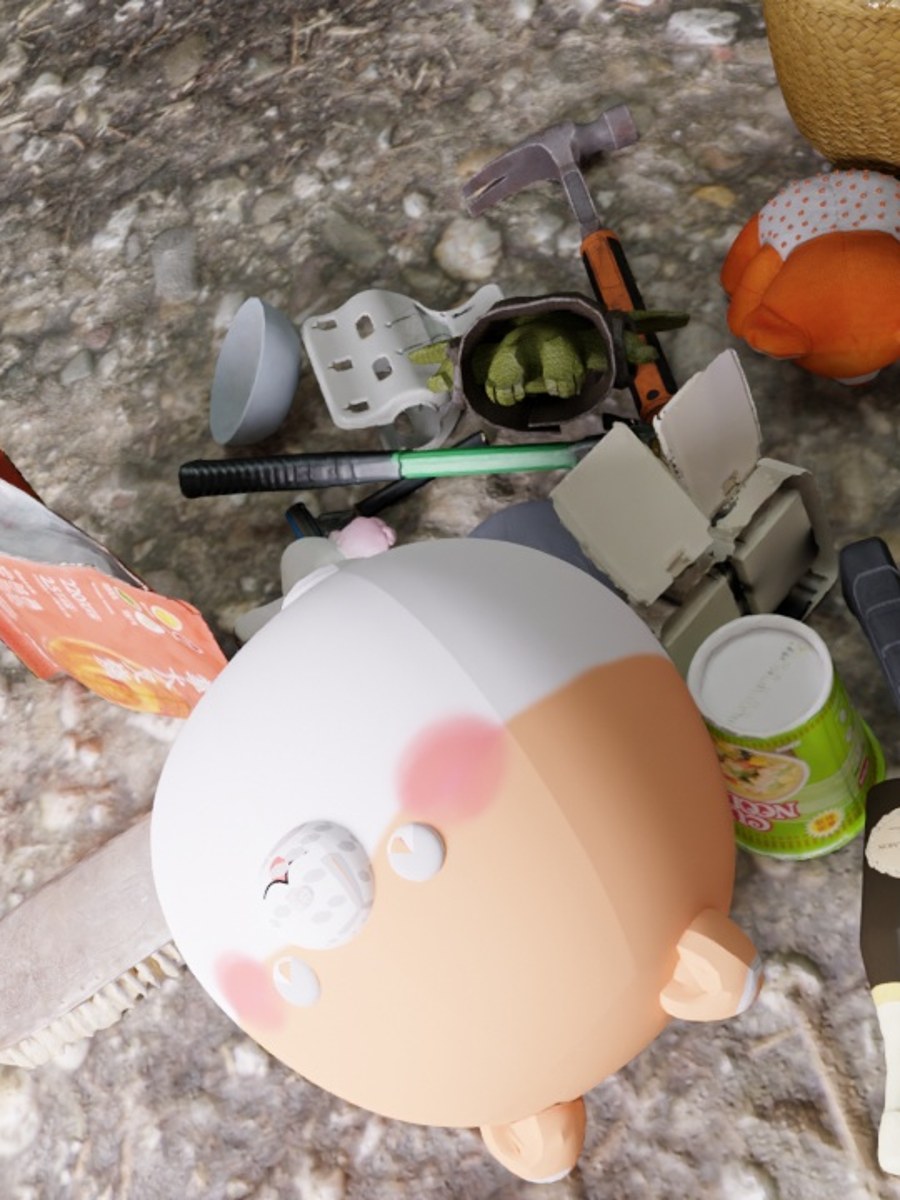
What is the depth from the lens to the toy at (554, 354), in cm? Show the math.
Edges: (450, 345), (687, 320)
True size across the view ≈ 14.6 cm
Size in pixels = √((687 - 450)² + (345 - 320)²) = 238 px
Focal length ≈ 1530 px
Distance from the camera = focal length · true size / size in pixels = 1530 · 14.6 / 238 = 93.9 cm
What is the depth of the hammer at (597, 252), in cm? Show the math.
Edges: (486, 165), (676, 390)
True size across the view ≈ 20.6 cm
Size in pixels = √((676 - 486)² + (390 - 165)²) = 294 px
Distance from the camera = focal length · true size / size in pixels = 1530 · 20.6 / 294 = 107.2 cm
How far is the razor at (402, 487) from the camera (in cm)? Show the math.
Edges: (286, 520), (487, 442)
True size across the view ≈ 14.5 cm
Size in pixels = √((487 - 286)² + (520 - 442)²) = 216 px
Distance from the camera = focal length · true size / size in pixels = 1530 · 14.5 / 216 = 102.7 cm
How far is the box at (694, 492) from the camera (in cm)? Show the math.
Edges: (666, 402), (812, 610)
True size across the view ≈ 13.5 cm
Size in pixels = √((812 - 666)² + (610 - 402)²) = 254 px
Distance from the camera = focal length · true size / size in pixels = 1530 · 13.5 / 254 = 81.3 cm
